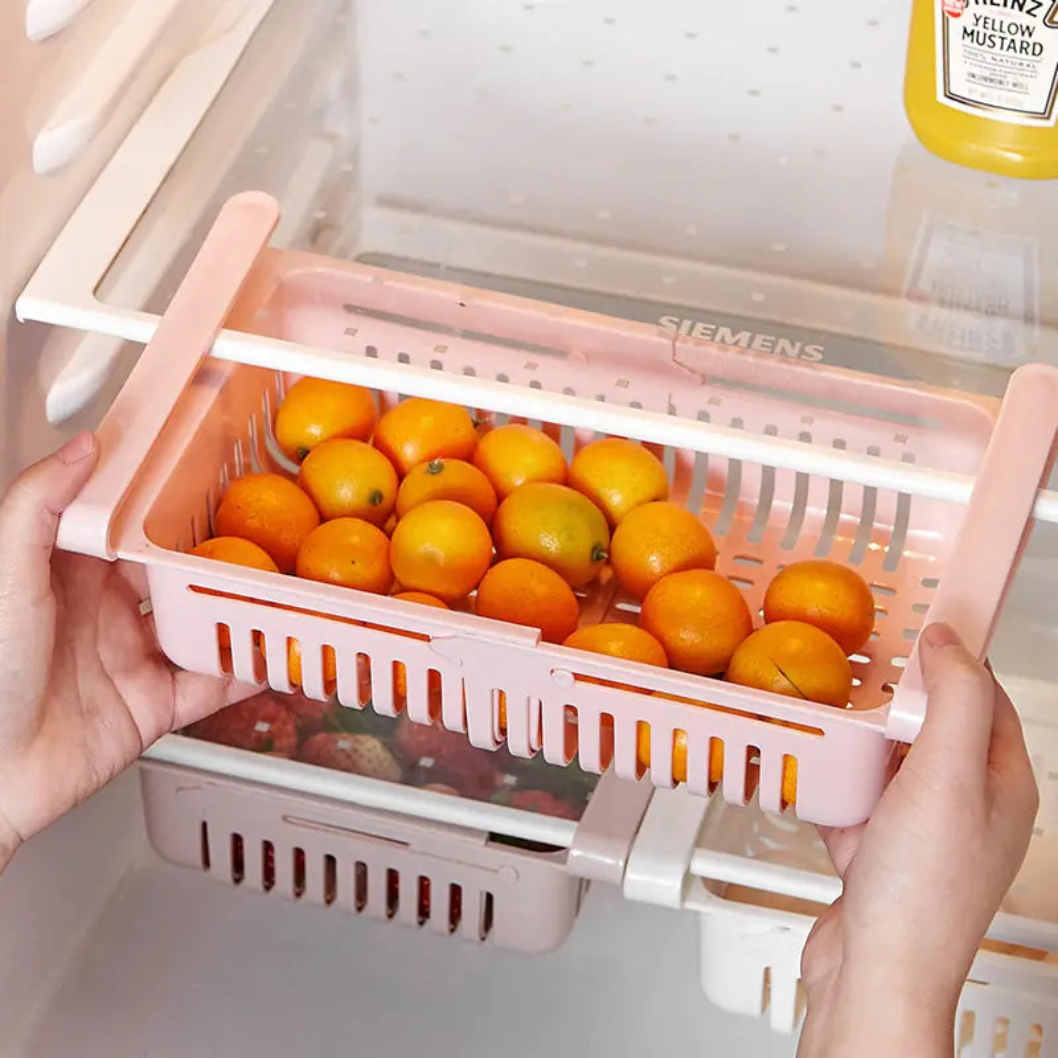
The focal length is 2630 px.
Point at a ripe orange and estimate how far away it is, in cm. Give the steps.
Location: (794, 663)
Opposite edges: (735, 651), (851, 676)
Apparent size = √((851 − 735)² + (676 − 651)²) = 119 px
Physical size ≈ 3.9 cm
Depth = focal length × physical size / apparent size = 2630 × 3.9 / 119 = 86.2 cm
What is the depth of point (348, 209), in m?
1.004
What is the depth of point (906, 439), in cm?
89.7
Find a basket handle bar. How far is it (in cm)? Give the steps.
Location: (167, 369)
Opposite edges: (72, 549), (259, 195)
Apparent size = √((259 − 72)² + (549 − 195)²) = 400 px
Physical size ≈ 13.9 cm
Depth = focal length × physical size / apparent size = 2630 × 13.9 / 400 = 91.4 cm
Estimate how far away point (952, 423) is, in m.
0.900
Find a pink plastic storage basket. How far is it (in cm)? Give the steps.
Location: (359, 861)
Opposite edges: (144, 806), (573, 913)
Apparent size = √((573 − 144)² + (913 − 806)²) = 442 px
Physical size ≈ 18.8 cm
Depth = focal length × physical size / apparent size = 2630 × 18.8 / 442 = 111.9 cm
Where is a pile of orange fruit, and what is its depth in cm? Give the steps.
Location: (529, 542)
Opposite edges: (238, 479), (862, 643)
Apparent size = √((862 − 238)² + (643 − 479)²) = 645 px
Physical size ≈ 22.4 cm
Depth = focal length × physical size / apparent size = 2630 × 22.4 / 645 = 91.3 cm
